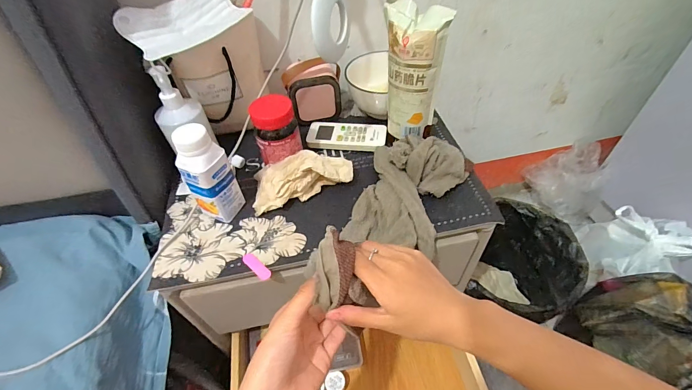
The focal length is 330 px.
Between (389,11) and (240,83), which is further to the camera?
(240,83)

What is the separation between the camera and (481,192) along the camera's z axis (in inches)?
18.56

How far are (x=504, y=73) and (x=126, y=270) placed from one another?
2.588 ft

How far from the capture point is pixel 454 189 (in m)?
0.47

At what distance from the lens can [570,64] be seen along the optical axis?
29.04 inches

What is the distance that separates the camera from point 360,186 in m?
0.49

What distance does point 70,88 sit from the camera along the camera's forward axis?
1.204 feet

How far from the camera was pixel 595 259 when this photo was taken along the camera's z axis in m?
0.75

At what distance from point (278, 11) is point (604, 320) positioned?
2.553ft

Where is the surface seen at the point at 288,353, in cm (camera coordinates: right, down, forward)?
(-4.6, 12.5, 26.3)

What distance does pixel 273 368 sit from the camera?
0.840ft

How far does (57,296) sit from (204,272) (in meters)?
0.19

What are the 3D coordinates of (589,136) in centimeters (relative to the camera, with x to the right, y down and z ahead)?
(65.4, -15.7, 89.4)

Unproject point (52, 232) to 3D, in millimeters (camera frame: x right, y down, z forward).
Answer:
(-419, 53, 475)

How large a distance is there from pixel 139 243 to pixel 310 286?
1.083ft

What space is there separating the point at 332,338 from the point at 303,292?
69mm

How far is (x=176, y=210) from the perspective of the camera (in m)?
0.49

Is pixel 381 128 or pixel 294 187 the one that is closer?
pixel 294 187

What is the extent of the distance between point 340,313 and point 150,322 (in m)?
0.33

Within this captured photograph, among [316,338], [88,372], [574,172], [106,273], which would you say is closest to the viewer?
[316,338]

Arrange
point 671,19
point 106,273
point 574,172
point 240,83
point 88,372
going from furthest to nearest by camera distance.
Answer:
point 574,172, point 671,19, point 240,83, point 106,273, point 88,372

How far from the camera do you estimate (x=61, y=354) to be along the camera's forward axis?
1.246ft

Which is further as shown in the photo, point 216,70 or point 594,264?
point 594,264
